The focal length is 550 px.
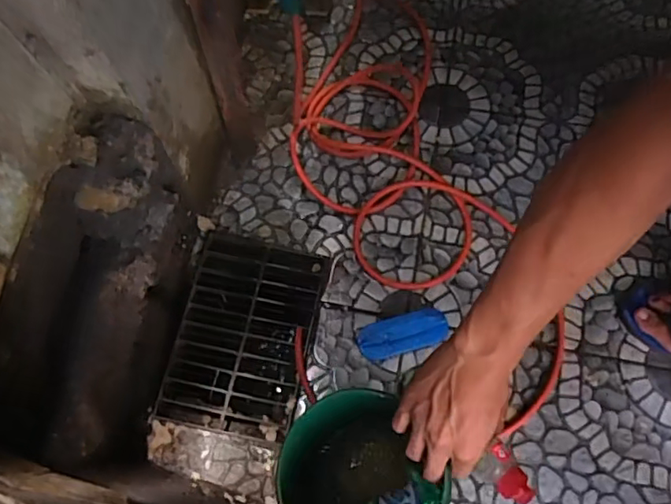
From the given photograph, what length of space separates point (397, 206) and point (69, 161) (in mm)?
503

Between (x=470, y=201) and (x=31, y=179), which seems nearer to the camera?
(x=31, y=179)

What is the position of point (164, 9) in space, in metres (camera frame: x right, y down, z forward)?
(-0.213, -0.302, 0.687)

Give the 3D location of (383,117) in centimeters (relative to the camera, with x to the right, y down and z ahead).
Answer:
(8.7, -24.4, 100.2)

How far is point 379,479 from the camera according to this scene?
680 millimetres

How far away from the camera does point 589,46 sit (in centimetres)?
101.9

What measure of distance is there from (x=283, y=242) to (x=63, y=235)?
340 mm

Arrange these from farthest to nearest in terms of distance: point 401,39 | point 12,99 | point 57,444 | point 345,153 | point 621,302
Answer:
1. point 401,39
2. point 345,153
3. point 621,302
4. point 57,444
5. point 12,99

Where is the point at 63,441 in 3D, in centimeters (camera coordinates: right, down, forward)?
(-32.4, 22.5, 65.5)

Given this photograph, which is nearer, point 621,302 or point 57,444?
point 57,444

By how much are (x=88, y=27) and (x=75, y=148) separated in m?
0.153

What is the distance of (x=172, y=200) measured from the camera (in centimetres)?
73.9

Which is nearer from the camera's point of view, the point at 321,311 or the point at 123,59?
the point at 123,59

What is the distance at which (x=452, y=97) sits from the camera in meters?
1.011

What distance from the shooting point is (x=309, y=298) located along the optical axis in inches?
34.74

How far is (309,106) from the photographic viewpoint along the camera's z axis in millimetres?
984

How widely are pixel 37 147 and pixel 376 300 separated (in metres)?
0.513

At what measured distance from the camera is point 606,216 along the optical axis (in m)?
0.379

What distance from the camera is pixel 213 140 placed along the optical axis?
3.082 feet

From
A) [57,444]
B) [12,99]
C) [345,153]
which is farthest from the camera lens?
[345,153]

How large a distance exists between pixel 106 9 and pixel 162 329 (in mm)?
484

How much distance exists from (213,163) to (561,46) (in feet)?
2.213

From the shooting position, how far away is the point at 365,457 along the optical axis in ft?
2.252
